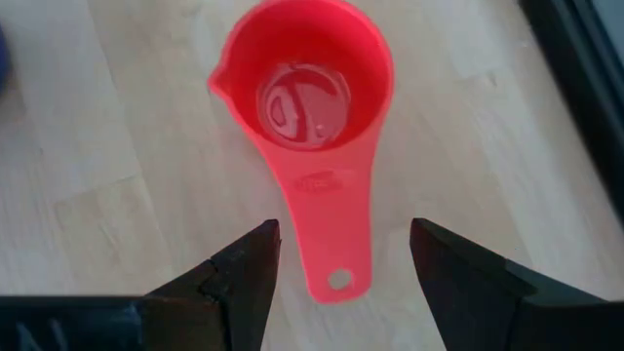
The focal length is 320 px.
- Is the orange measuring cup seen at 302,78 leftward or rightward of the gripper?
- It's left for the orange measuring cup seen at 302,78.
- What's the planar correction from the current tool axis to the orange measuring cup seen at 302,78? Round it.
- Aligning the claw with the orange measuring cup seen at 302,78 in the end effector's frame takes 1 inch left and 2 inches up.
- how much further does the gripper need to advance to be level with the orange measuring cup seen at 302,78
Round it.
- Estimated 3 inches.
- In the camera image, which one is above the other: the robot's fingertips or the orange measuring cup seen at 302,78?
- In the camera image, the orange measuring cup seen at 302,78 is above the robot's fingertips.
